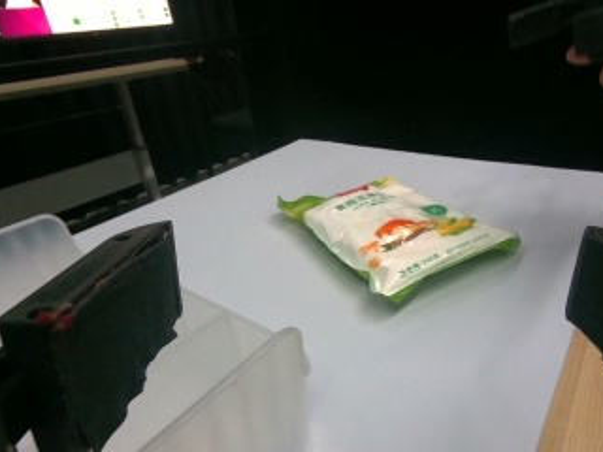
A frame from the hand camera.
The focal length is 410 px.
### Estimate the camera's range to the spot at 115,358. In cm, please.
Estimated at 7 cm.

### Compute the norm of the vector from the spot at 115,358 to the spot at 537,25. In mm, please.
About 360 mm.

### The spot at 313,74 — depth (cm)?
Its depth is about 128 cm.

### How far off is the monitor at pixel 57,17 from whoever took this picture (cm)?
165 cm, roughly.

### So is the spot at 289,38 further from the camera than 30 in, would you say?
yes

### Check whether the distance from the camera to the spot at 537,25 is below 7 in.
no

